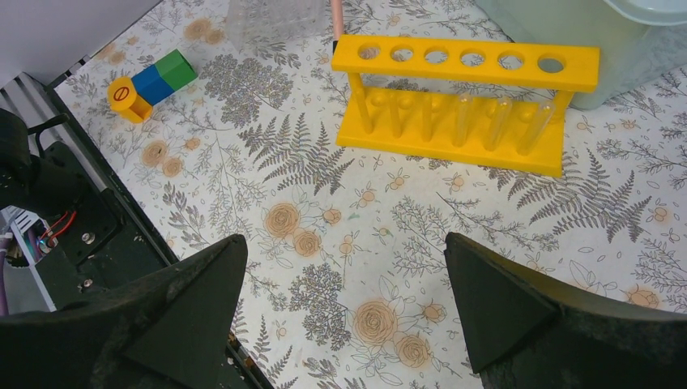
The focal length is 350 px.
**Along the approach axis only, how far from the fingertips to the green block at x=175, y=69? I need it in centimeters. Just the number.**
35.6

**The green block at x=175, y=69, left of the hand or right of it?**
left

